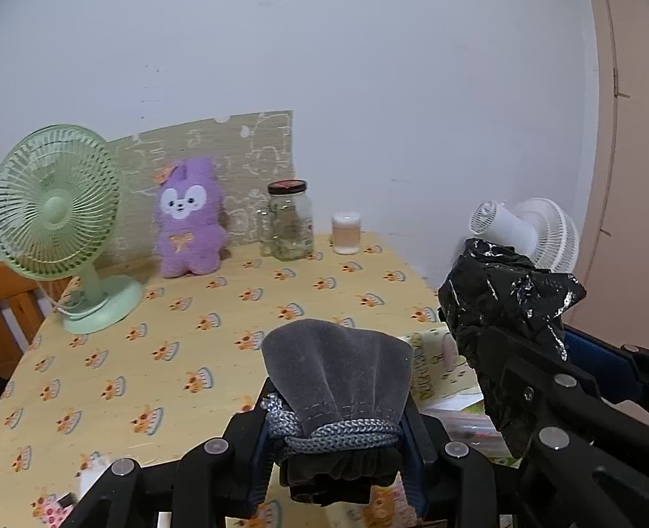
Input: Between the spot at pixel (312, 366) and the spot at pixel (396, 301), how much farther out is the latter?
Output: 372 mm, approximately.
Input: In this picture, how far from the camera is the spot at pixel (477, 400)?
Output: I'd estimate 270 mm.
Input: How far is it from the spot at pixel (396, 301) over to the spot at pixel (477, 400)?
Output: Around 213 mm, point to point.
